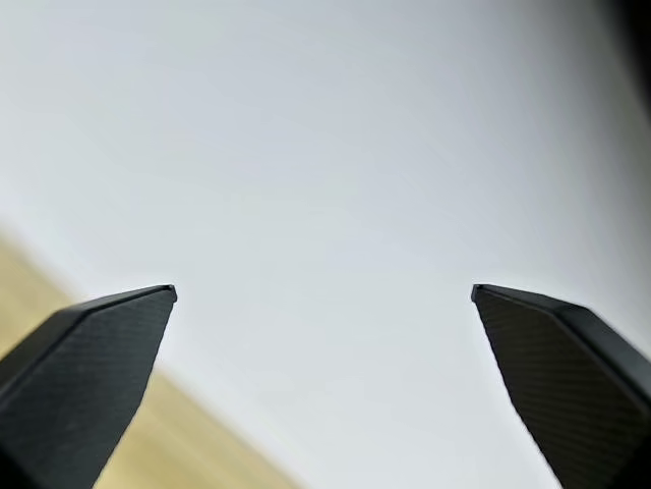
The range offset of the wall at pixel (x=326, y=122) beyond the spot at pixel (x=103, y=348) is 453 millimeters.
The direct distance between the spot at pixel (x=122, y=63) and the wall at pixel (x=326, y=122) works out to 326 millimeters.
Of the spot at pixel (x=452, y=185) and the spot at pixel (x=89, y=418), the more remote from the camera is the spot at pixel (x=452, y=185).
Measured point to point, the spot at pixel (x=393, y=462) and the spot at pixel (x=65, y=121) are 848 millimeters apart.
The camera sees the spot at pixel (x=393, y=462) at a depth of 636 millimeters.
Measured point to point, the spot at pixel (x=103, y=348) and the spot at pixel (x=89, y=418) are 13 millimeters apart.
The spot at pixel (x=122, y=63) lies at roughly 475 millimeters from the camera.
